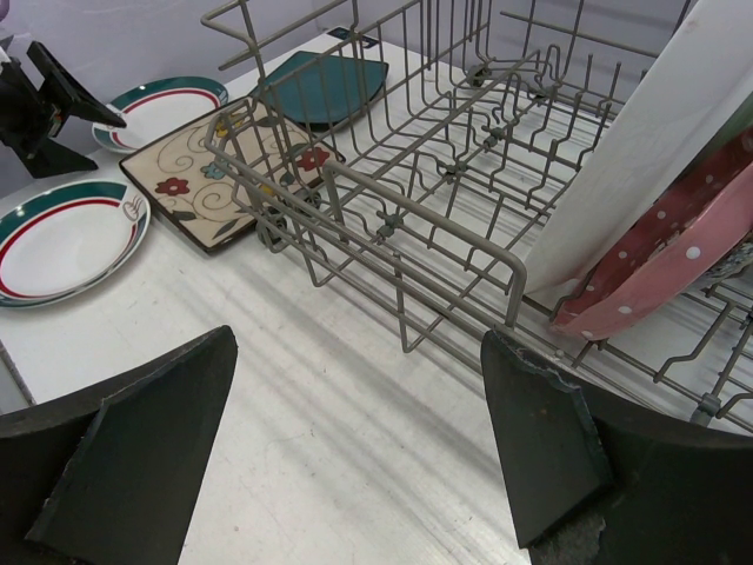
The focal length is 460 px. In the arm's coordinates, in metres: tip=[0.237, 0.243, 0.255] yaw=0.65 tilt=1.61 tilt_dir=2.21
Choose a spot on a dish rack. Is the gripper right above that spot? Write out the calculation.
Dish rack: pixel (455, 205)
Spot straight below the gripper: (396, 530)
Error right in the image ≈ 0.075 m
Error up in the image ≈ 0.322 m
Image right, in the arm's axes = (cos(yaw), sin(yaw)) = (cos(0.65), sin(0.65)) = (0.796, 0.605)
Image up, in the arm's axes = (-sin(yaw), cos(yaw)) = (-0.605, 0.796)
Move = error right * image right + error up * image up = 0.075 * (0.796, 0.605) + 0.322 * (-0.605, 0.796) = (-0.135, 0.302) m
Target = tip + move = (0.237, 0.243) + (-0.135, 0.302) = (0.102, 0.545) m
Length of the move = sqrt((-0.135)^2 + 0.302^2) = 0.331 m
Lined up (within 0.02 m)? 0.331 >= 0.02, so no
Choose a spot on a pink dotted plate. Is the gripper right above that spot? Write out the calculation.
Pink dotted plate: pixel (701, 217)
Spot straight below the gripper: (396, 530)
Error right in the image ≈ 0.170 m
Error up in the image ≈ 0.098 m
Image right, in the arm's axes = (cos(yaw), sin(yaw)) = (cos(0.65), sin(0.65)) = (0.796, 0.605)
Image up, in the arm's axes = (-sin(yaw), cos(yaw)) = (-0.605, 0.796)
Move = error right * image right + error up * image up = 0.170 * (0.796, 0.605) + 0.098 * (-0.605, 0.796) = (0.076, 0.181) m
Target = tip + move = (0.237, 0.243) + (0.076, 0.181) = (0.313, 0.424) m
Length of the move = sqrt(0.076^2 + 0.181^2) = 0.196 m
Lined up (within 0.02 m)? 0.196 >= 0.02, so no
